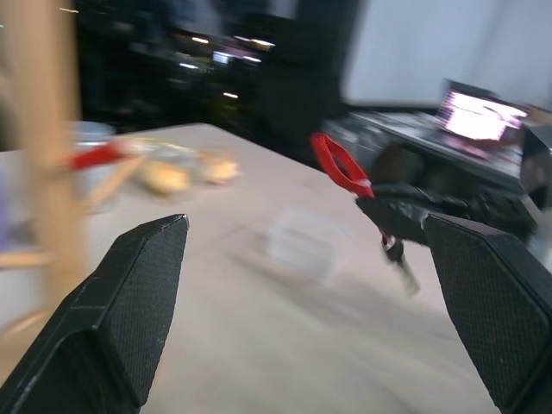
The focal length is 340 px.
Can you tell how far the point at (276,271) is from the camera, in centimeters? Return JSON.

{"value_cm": 41.9}

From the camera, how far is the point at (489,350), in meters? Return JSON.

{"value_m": 0.070}

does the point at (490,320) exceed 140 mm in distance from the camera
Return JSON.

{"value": false}

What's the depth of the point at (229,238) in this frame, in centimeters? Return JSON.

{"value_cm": 46.6}

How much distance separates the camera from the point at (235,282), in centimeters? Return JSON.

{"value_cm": 39.2}

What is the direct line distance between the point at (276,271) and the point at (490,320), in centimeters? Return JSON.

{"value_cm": 35.6}

